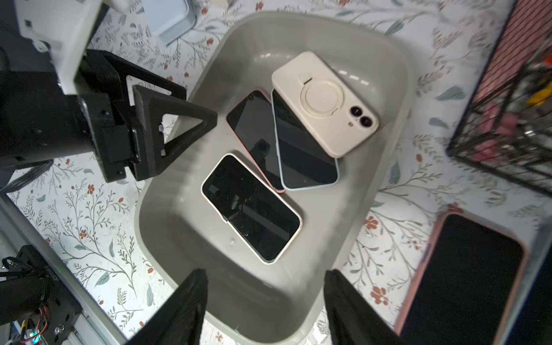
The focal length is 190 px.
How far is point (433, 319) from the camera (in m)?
0.201
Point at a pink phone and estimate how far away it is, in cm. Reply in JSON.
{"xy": [466, 281], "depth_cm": 20.0}
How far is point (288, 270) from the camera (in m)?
0.254
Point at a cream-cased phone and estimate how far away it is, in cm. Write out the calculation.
Location: (340, 121)
Opposite edges: (291, 60), (359, 144)
Apparent span = √((359 − 291)² + (144 − 60)²) = 108 px
True span ≈ 14.9 cm
Distance from the camera = focal length × true span / apparent span = 190 × 14.9 / 108 = 26.2 cm
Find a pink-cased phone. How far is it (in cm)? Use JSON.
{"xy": [455, 211], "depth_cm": 22.0}
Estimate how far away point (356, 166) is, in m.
0.256
